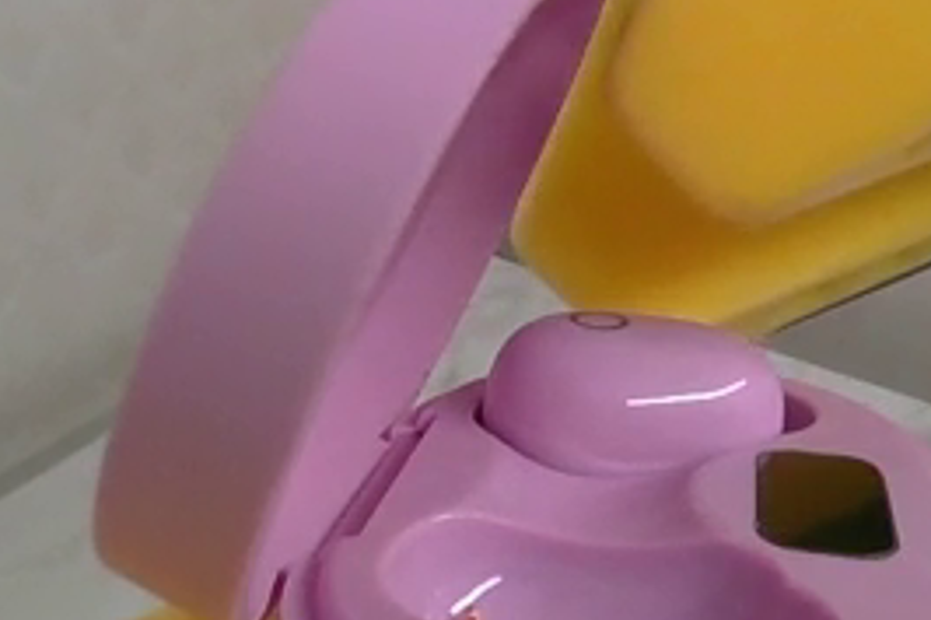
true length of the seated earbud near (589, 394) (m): 0.02
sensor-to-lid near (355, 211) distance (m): 0.06
